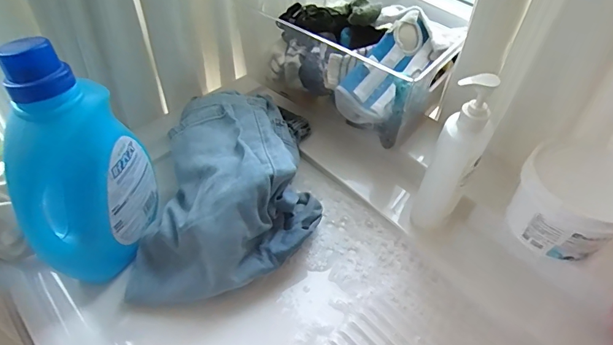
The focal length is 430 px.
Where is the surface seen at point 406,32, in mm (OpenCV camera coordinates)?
(156, -220, 673)

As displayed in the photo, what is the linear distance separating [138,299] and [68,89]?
26.8 cm

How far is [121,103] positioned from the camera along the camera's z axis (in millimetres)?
693

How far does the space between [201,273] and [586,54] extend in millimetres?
505

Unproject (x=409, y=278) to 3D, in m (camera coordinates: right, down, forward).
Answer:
(0.137, 0.141, 0.574)

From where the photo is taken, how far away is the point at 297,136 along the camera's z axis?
0.701 m

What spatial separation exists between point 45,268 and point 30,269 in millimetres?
18

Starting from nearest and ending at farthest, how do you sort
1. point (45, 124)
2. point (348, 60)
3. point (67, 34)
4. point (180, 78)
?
point (45, 124), point (67, 34), point (348, 60), point (180, 78)

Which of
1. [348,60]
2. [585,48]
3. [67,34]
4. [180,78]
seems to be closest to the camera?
[585,48]

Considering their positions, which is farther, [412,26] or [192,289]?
[412,26]

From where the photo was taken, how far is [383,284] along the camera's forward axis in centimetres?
56.5

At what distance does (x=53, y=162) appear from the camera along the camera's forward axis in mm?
438

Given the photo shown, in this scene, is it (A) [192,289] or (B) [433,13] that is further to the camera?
(B) [433,13]

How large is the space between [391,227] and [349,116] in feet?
0.590

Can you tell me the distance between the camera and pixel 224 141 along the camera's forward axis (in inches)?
24.20

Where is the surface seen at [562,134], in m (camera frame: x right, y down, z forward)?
(0.319, -0.047, 0.542)

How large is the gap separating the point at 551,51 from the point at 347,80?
267mm

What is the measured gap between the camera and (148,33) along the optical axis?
0.680 meters

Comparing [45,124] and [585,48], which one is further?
[585,48]

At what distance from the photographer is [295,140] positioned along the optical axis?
693mm

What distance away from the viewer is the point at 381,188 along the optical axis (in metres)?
0.790

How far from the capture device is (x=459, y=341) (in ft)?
1.722

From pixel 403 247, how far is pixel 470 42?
0.290 m
